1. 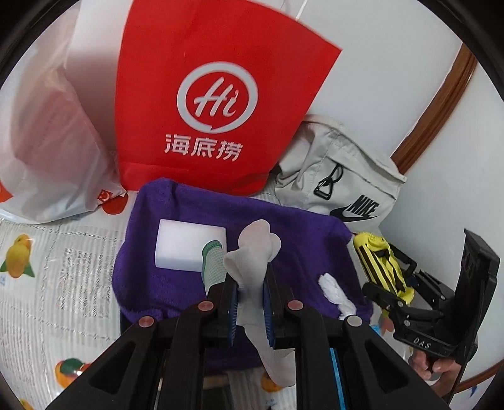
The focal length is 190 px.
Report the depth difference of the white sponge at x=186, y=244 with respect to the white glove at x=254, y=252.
3.8 in
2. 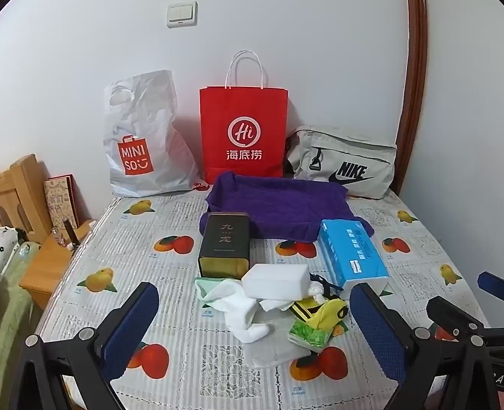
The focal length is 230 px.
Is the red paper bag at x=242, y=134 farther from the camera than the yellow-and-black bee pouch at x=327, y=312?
yes
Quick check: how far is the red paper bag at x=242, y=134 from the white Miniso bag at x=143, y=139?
10.1 in
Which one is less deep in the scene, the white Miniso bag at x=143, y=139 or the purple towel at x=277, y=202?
the white Miniso bag
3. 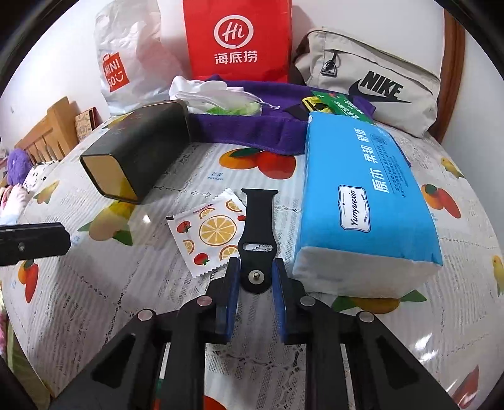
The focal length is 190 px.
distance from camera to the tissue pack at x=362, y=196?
3.5 in
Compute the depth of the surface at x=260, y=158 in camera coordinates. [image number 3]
8.3 in
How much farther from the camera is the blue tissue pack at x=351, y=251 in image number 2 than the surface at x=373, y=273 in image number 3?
10.9 in
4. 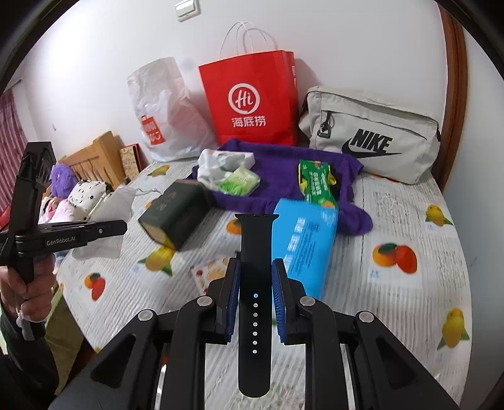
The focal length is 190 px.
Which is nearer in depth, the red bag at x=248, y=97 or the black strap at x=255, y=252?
the black strap
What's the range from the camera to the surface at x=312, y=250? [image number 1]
12.4 in
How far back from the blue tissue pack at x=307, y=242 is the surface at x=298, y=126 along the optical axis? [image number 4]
9.3 in
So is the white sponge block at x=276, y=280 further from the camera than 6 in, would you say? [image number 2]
yes
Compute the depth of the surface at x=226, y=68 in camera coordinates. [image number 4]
14.9 in
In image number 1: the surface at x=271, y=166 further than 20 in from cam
no
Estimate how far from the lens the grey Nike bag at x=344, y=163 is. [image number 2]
23.8 in
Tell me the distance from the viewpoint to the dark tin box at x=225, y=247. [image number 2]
13.9 in
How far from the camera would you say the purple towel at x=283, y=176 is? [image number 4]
16.4 in
